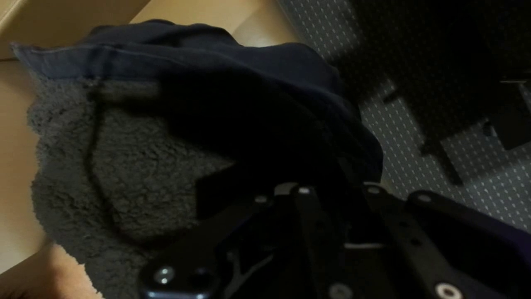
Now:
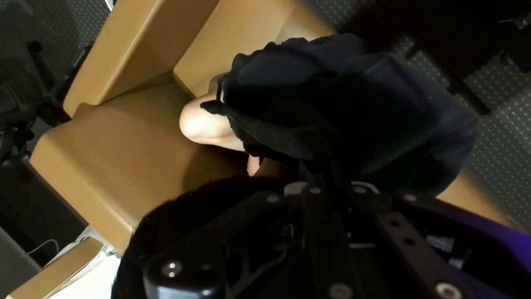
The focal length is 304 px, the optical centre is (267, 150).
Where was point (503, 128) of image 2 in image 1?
[472, 204]
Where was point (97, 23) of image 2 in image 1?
out of view
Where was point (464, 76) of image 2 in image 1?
[441, 137]
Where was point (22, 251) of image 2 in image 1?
out of view
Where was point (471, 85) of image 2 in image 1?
[446, 149]
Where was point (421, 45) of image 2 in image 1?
[402, 92]
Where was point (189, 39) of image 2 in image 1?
[124, 13]
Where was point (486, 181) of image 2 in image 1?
hidden
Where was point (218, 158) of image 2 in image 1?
hidden
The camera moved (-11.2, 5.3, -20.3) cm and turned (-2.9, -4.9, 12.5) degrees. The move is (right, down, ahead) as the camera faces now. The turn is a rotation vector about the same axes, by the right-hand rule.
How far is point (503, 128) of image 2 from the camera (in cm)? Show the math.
Match in image 1: (472, 204)
Lens distortion: small
With the camera's turn undone = (472, 204) rotated by (2.9, 4.9, -12.5) degrees = (517, 140)
Parallax in x = 517 - 503 = 14 px
Pixels from centre = 517 - 267 = 250 px
Depth = (focal length * move right - pixels from centre * move ahead) / parallax = (304 * (-11.2) - 250 * (-20.3)) / 14 = (-3404.8 - (-5075)) / 14 = 1670.2 / 14 = 119.3 cm
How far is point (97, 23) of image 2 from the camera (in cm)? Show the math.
Match in image 1: out of view, so can't triangulate
Depth by eye: about 155.7 cm
